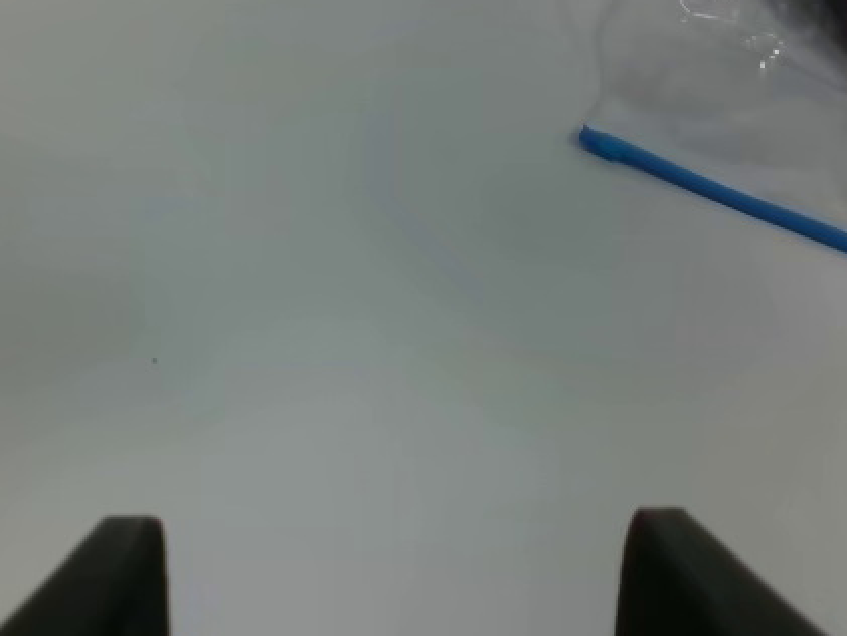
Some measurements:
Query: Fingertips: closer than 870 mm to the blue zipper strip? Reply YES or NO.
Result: YES
